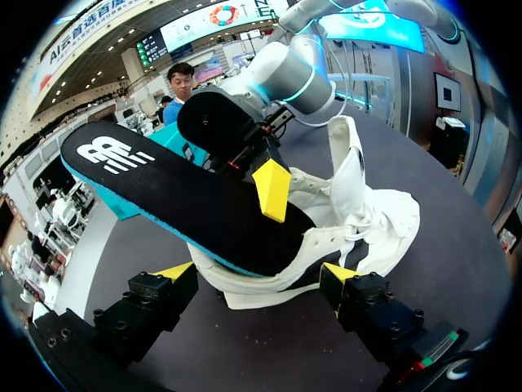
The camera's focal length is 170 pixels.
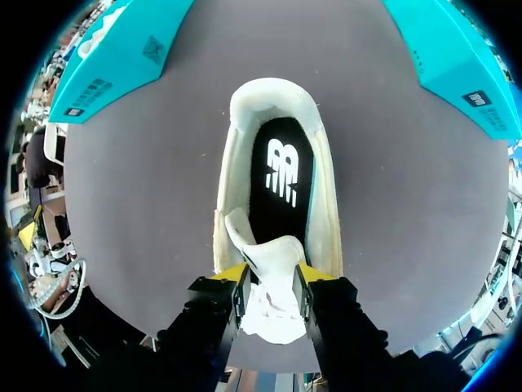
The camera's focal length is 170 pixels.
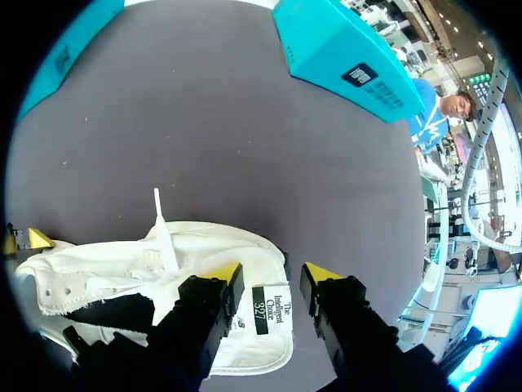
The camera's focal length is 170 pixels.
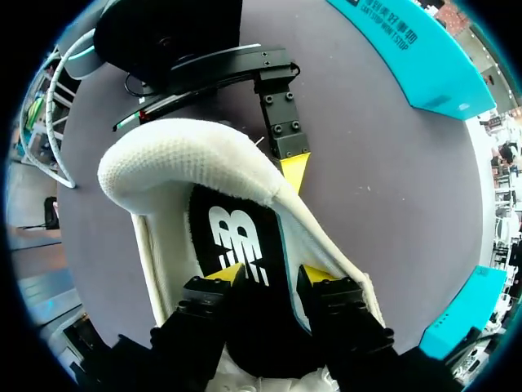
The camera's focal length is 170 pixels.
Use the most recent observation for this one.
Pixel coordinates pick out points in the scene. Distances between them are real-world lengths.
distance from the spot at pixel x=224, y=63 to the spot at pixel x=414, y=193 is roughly 230mm
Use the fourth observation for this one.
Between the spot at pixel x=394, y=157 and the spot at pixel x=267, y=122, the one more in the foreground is the spot at pixel x=267, y=122.
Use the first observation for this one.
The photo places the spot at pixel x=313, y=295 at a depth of 176mm.
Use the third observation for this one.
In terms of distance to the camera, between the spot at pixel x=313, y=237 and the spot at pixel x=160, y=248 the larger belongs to the spot at pixel x=313, y=237.
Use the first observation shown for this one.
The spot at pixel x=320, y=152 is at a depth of 395mm.
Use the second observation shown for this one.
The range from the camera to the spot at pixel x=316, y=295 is 73mm.
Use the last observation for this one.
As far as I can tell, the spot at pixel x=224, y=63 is 73mm from the camera.
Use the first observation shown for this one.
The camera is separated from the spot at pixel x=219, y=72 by 4769mm.
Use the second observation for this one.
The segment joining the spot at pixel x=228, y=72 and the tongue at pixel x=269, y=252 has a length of 215mm.
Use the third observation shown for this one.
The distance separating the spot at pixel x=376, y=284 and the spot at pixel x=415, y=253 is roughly 317mm.
